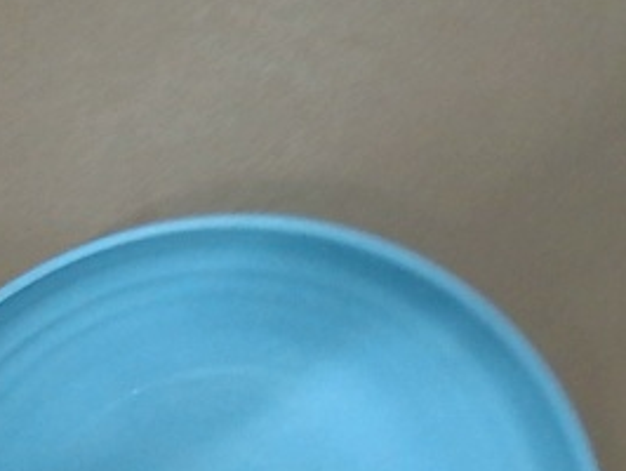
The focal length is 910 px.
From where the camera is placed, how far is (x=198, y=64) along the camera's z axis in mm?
241

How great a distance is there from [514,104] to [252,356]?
102 millimetres

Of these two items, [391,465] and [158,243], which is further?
[391,465]

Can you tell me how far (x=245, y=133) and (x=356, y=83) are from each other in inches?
1.31

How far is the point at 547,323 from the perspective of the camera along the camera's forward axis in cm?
26.1

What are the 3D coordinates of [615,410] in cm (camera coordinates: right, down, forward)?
(8.8, 5.1, 26.6)

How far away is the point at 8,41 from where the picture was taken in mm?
231

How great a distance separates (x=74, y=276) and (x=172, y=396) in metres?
0.04

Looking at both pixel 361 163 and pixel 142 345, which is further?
pixel 361 163

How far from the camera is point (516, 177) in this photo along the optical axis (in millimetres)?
260

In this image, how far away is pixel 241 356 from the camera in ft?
0.77

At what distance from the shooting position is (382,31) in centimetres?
25.2

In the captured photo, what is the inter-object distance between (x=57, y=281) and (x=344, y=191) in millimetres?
81

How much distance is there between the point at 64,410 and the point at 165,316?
1.38 inches

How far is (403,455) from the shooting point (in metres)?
0.24

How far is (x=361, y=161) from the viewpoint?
0.25 meters

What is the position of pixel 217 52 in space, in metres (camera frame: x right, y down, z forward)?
(-0.025, -0.048, 0.242)

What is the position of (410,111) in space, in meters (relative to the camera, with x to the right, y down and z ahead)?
(0.026, -0.034, 0.253)

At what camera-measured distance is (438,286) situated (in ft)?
0.76

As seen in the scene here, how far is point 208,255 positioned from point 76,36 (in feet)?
0.22

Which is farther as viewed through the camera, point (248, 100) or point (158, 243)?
point (248, 100)
